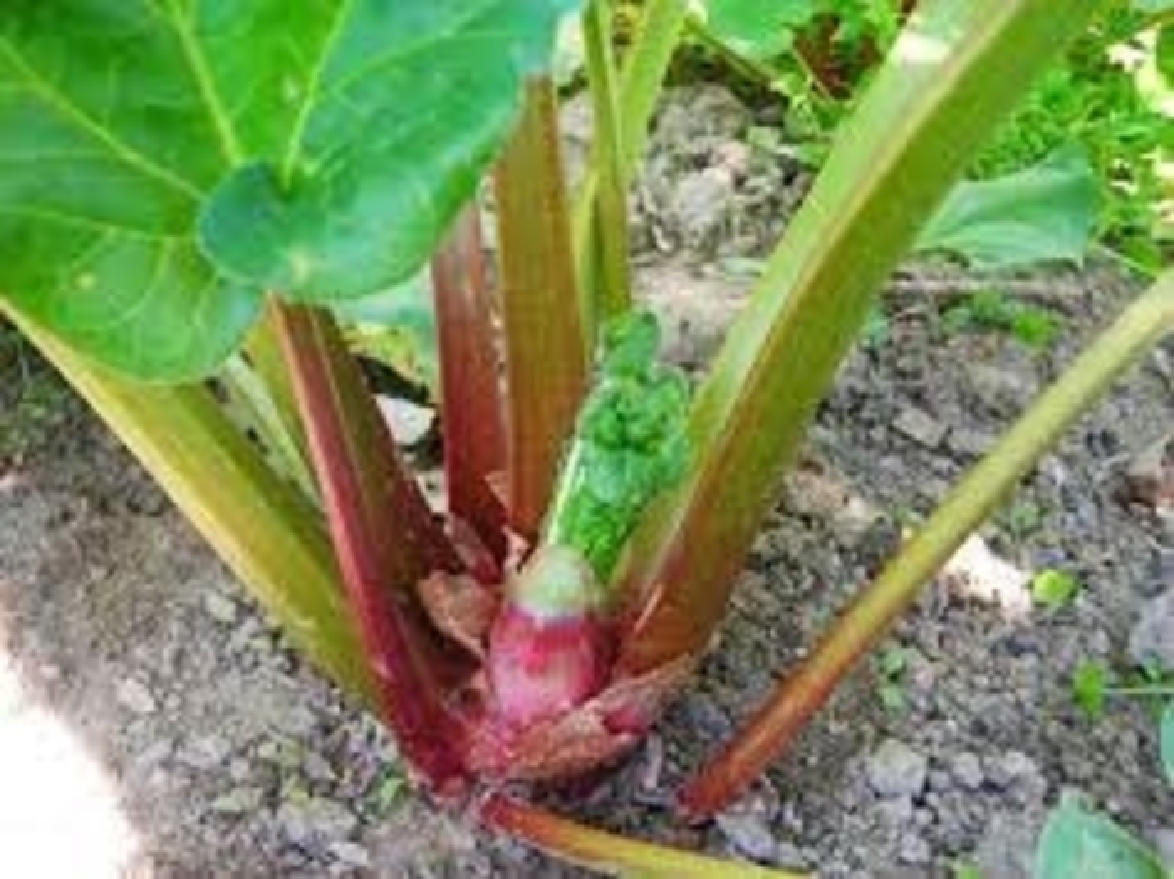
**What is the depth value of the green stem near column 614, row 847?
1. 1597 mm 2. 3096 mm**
1.

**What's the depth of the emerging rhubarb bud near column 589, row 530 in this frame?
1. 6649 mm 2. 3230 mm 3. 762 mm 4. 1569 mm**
4.

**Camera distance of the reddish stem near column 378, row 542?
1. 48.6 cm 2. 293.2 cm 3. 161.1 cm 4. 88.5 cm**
3.

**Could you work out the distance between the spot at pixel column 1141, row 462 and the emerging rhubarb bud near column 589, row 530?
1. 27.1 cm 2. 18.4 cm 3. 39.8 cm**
3.

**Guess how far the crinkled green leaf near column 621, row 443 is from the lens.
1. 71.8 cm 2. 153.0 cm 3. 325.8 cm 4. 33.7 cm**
2.

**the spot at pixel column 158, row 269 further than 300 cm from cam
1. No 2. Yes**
1.

